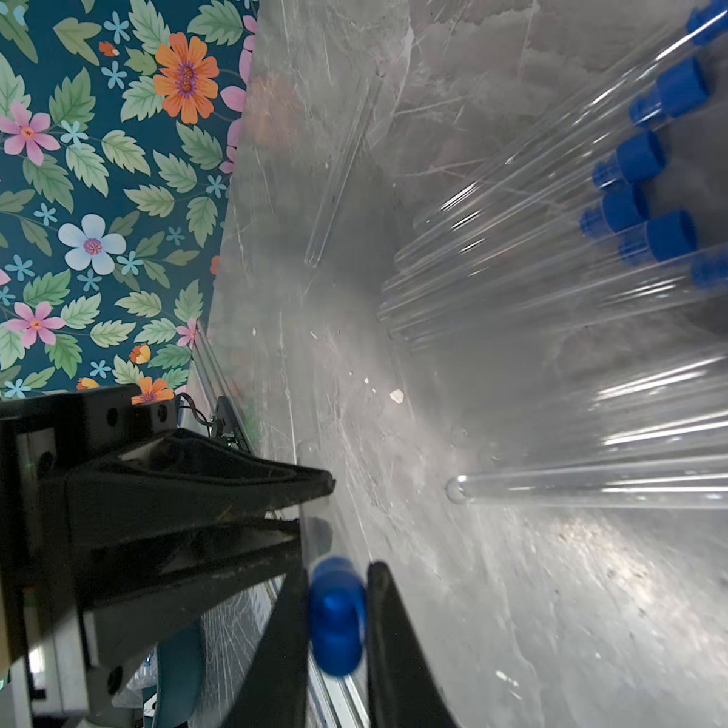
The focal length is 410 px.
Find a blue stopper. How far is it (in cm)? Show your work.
Pixel: (337, 608)
Opposite edges: (308, 616), (366, 616)
Size in the image = 366 − 308 = 58 px
True size ≈ 1.1 cm
Depth = focal length × true size ÷ size in the image = 410 × 1.1 ÷ 58 = 7.8 cm
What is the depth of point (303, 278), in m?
0.390
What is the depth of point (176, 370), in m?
0.781
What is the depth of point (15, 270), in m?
0.611
